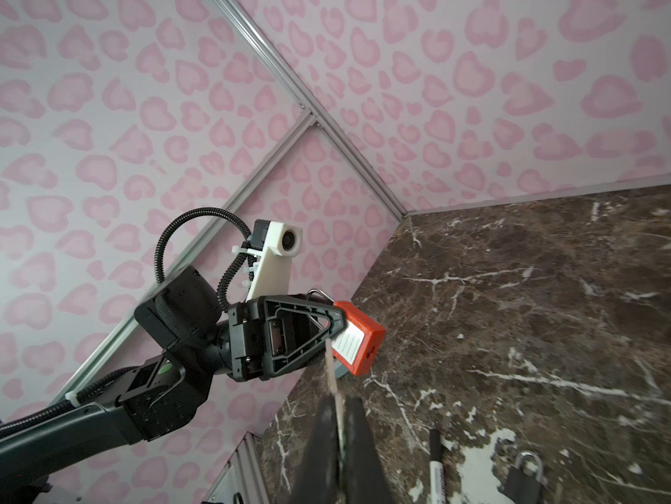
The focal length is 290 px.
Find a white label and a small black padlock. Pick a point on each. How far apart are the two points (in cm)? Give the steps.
White label: pixel (346, 342), depth ≈ 23.2 cm
Small black padlock: pixel (523, 487), depth ≈ 29.5 cm
Gap in the image plane ≈ 24.3 cm
Depth gap = 29.5 − 23.2 = 6.3 cm
Total distance = √(gap in the image plane² + depth gap²) = √(24.3² + 6.3²) = 25.1 cm
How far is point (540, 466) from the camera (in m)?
0.30
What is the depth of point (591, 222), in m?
0.44
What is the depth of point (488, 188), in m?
0.65
